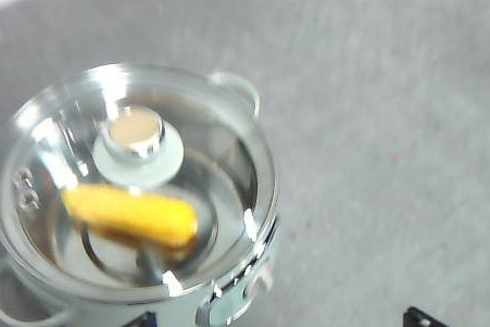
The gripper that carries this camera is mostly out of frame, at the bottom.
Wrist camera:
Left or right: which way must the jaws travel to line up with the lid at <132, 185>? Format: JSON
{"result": "left"}
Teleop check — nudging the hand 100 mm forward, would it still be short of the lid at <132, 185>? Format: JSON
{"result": true}
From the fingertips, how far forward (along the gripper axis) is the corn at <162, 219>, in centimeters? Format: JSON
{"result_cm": 33.8}
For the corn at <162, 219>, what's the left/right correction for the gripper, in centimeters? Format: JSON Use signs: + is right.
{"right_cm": -11.5}
